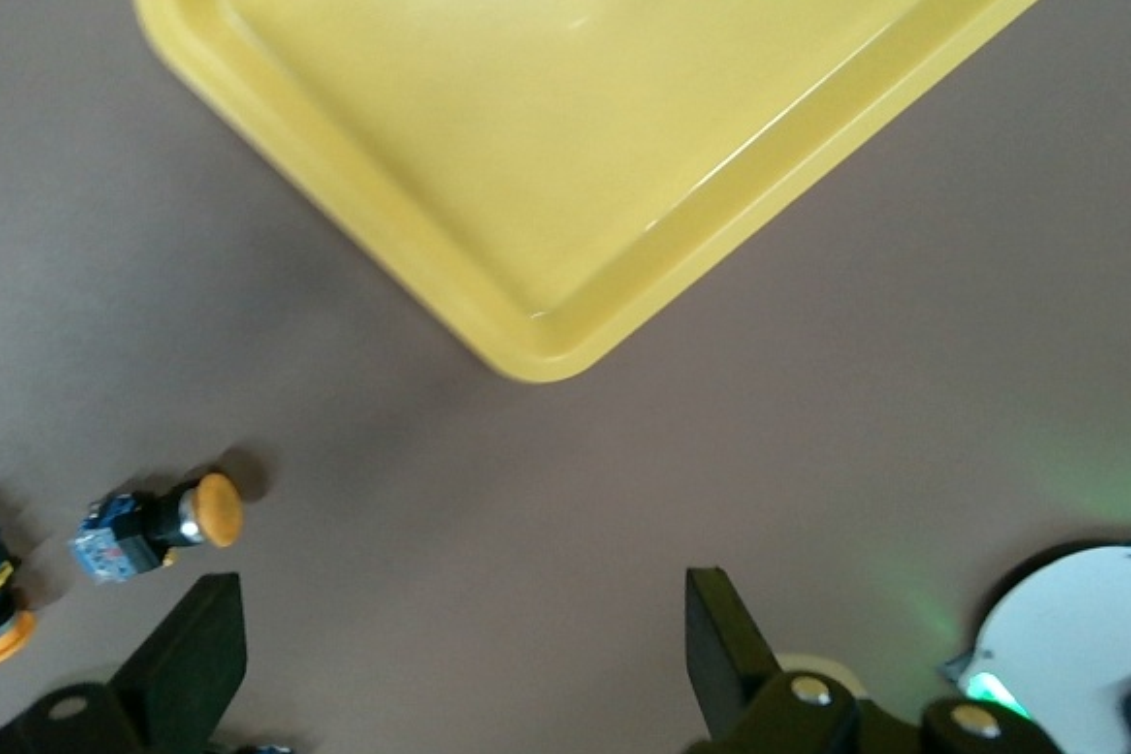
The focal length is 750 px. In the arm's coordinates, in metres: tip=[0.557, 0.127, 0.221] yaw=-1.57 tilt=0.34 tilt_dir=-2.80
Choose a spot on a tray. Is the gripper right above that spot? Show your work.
Tray: pixel (551, 66)
Where the gripper would land: (432, 256)
Offset right in the image ~ 0.059 m
Offset up in the image ~ 0.080 m
Image right, in the arm's axes = (cos(yaw), sin(yaw)) = (cos(-1.57), sin(-1.57)) = (0.001, -1.000)
Image up, in the arm's axes = (-sin(yaw), cos(yaw)) = (1.000, 0.001)
Move = offset right * image right + offset up * image up = 0.059 * (0.001, -1.000) + 0.080 * (1.000, 0.001) = (0.080, -0.059) m
Target = tip + move = (0.557, 0.127) + (0.080, -0.059) = (0.637, 0.068) m
Length of the move = sqrt(0.080**2 + (-0.059)**2) = 0.099 m
Lined up (within 0.02 m)? 0.099 >= 0.02, so no
